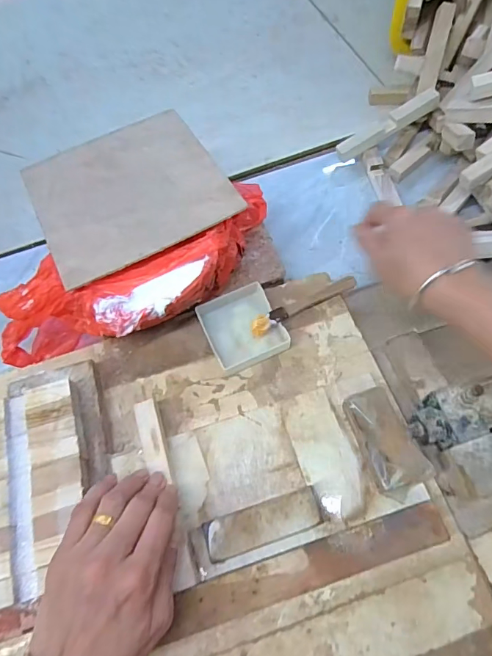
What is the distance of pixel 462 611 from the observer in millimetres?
319

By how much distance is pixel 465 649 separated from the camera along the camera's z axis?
327mm

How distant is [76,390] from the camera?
38.5 cm

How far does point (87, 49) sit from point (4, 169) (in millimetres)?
296

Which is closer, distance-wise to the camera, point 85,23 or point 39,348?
point 39,348

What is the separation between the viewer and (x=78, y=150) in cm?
47.0

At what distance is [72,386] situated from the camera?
38.0cm

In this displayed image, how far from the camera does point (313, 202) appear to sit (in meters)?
0.559

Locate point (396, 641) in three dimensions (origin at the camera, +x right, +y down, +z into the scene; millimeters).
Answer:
(110, 230, 313)

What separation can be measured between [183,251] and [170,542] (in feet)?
0.813

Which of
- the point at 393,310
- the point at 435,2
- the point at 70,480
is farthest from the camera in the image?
the point at 435,2

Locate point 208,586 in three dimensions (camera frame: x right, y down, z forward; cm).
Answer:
(-2.8, 19.3, 32.0)

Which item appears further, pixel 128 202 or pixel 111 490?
pixel 128 202

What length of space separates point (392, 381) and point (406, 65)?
17.60 inches

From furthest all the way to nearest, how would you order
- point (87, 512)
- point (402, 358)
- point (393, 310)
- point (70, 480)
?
point (393, 310), point (402, 358), point (70, 480), point (87, 512)

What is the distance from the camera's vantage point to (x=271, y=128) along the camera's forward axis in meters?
0.615

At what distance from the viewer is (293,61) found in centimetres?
68.1

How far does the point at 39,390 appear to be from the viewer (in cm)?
37.4

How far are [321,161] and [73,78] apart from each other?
440 mm

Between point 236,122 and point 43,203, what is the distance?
32.5 cm

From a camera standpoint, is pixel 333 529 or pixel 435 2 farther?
pixel 435 2

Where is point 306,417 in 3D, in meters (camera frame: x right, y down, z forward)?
(0.054, 0.080, 0.385)

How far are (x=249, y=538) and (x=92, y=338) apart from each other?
26.1 cm
